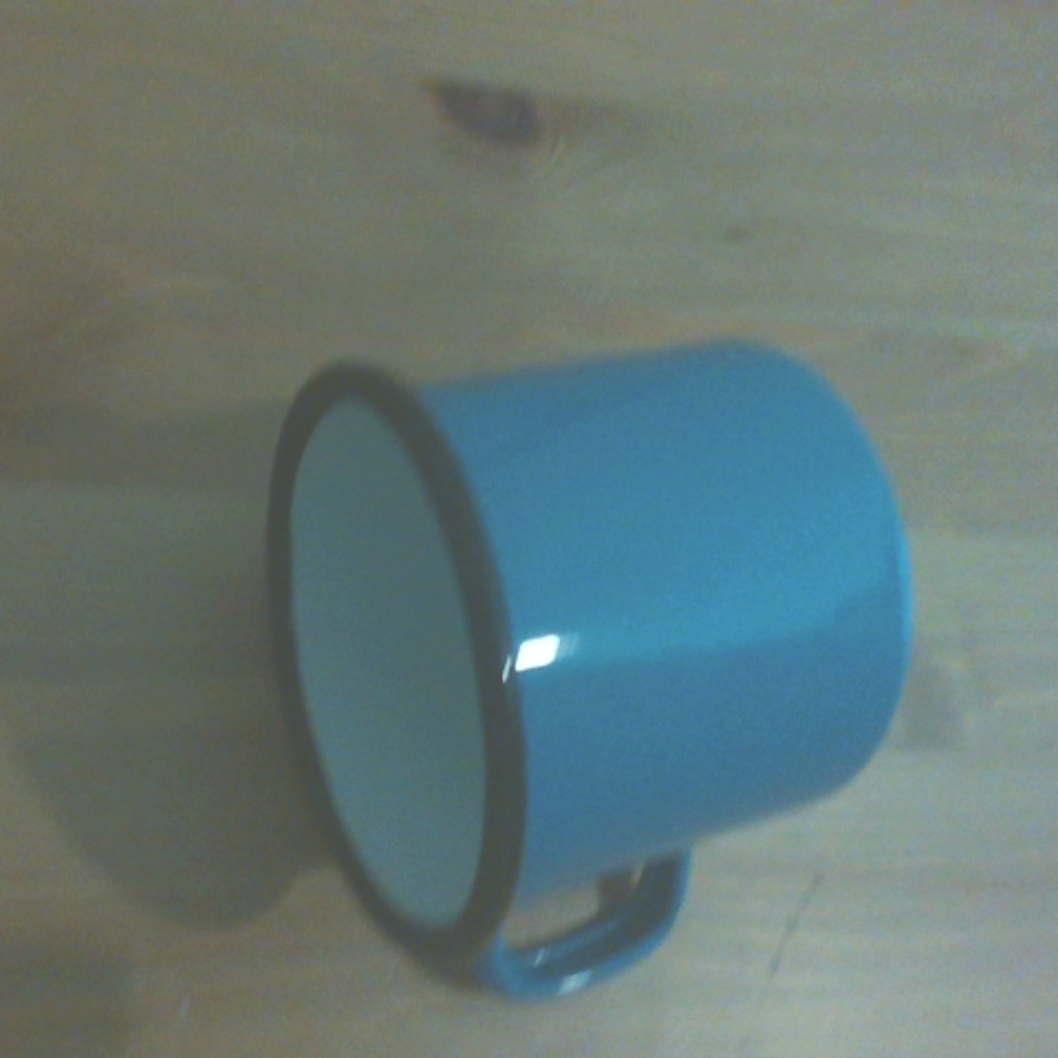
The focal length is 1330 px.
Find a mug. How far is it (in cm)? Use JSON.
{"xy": [594, 607], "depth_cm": 19.2}
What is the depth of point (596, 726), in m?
0.193
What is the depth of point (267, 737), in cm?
26.5
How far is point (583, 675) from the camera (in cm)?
19.1
